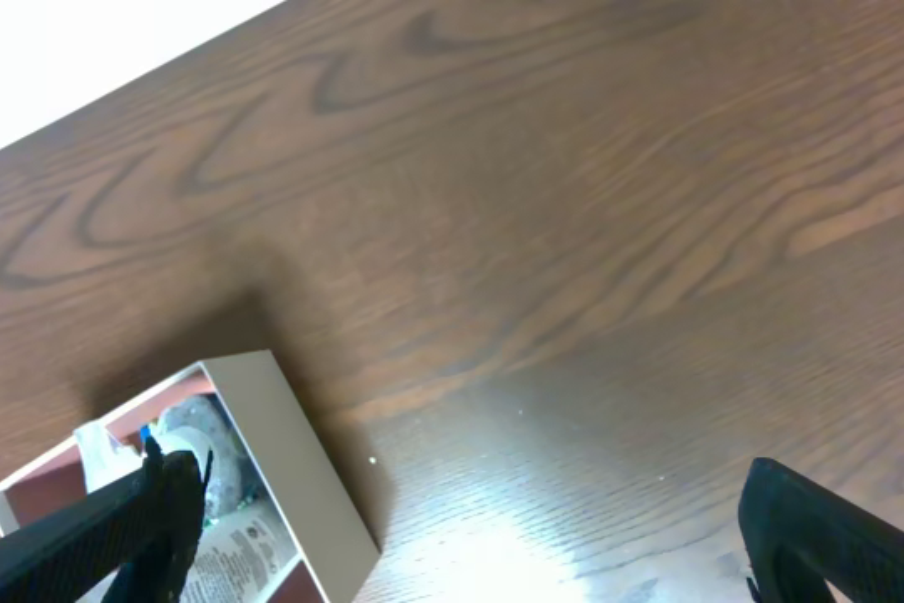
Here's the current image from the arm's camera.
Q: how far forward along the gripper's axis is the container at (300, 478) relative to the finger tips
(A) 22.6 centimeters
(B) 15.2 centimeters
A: A
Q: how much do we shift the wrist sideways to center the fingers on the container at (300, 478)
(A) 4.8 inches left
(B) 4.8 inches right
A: A
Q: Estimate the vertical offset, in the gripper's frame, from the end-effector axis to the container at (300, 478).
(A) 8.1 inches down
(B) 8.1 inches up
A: A
